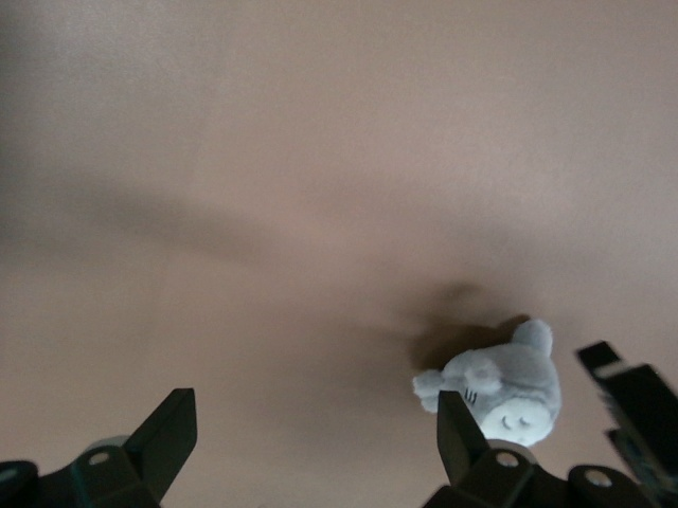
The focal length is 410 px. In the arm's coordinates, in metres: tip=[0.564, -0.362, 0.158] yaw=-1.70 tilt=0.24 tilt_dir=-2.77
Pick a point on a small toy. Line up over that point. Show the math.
Small toy: at (502, 386)
Going straight down, the gripper lands at: (304, 278)
Error right in the picture ≈ 0.142 m
Error up in the picture ≈ -0.073 m
Picture right, in the arm's axes = (cos(yaw), sin(yaw)) = (cos(-1.70), sin(-1.70)) = (-0.129, -0.992)
Picture up, in the arm's axes = (-sin(yaw), cos(yaw)) = (0.992, -0.129)
Move = error right × picture right + error up × picture up = 0.142 × (-0.129, -0.992) + (-0.073) × (0.992, -0.129) = (-0.091, -0.131) m
Goal = tip + move = (0.564, -0.362) + (-0.091, -0.131) = (0.473, -0.493) m
Length of the move = √((-0.091)² + (-0.131)²) = 0.160 m
Lined up already (within 0.02 m)? 0.160 ≥ 0.02, so no
